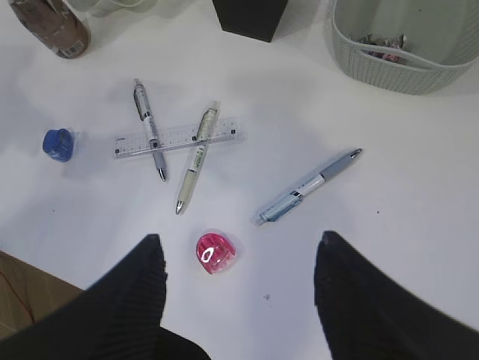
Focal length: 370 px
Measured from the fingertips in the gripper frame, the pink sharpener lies 1 inch left, 7 inches down and 9 inches forward.
